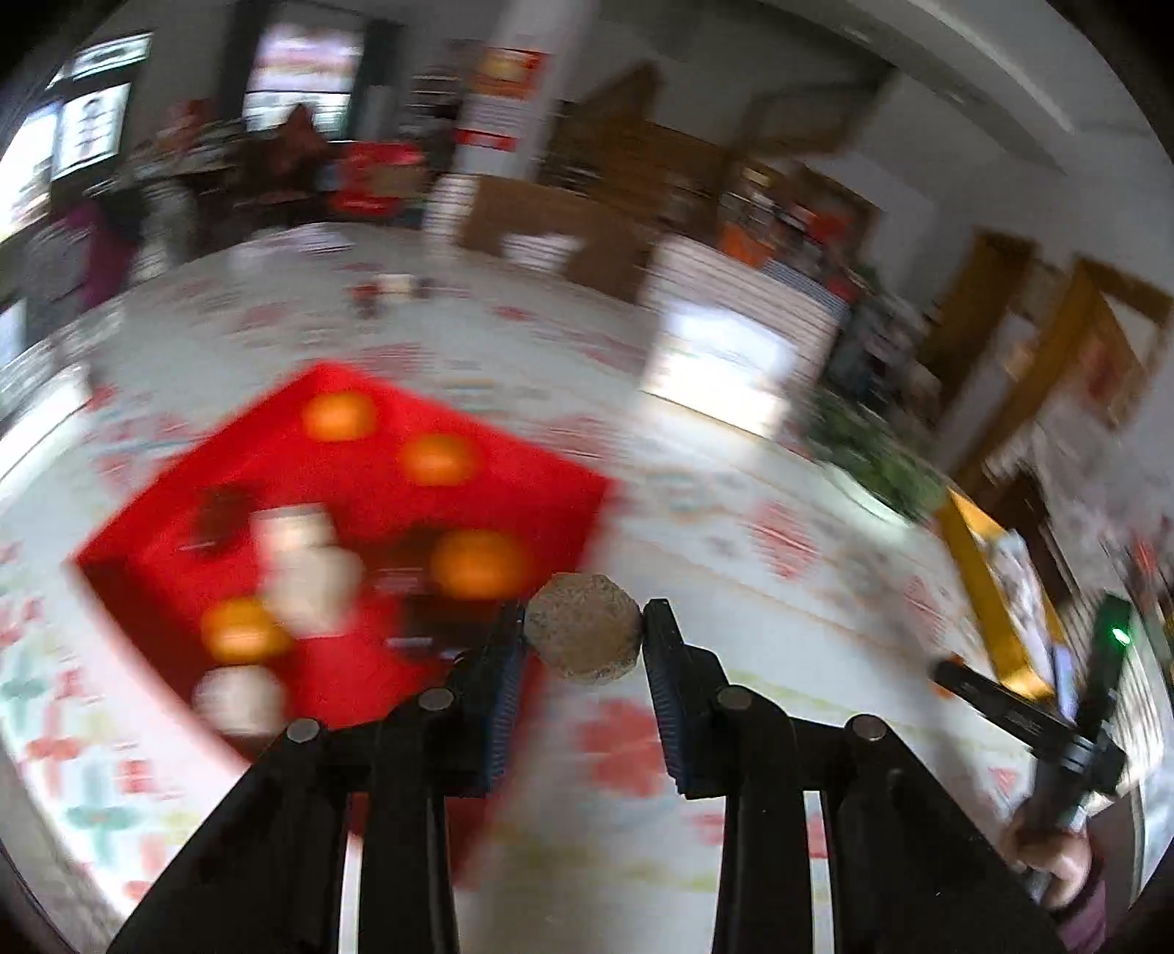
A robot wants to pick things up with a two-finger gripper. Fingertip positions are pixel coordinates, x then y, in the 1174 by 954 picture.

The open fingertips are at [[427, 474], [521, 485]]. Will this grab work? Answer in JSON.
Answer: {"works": false, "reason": "finger_hits_object"}

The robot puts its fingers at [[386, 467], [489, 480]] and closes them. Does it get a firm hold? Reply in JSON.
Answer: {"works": true}

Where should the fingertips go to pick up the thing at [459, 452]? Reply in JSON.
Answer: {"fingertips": [[392, 463], [484, 478]]}

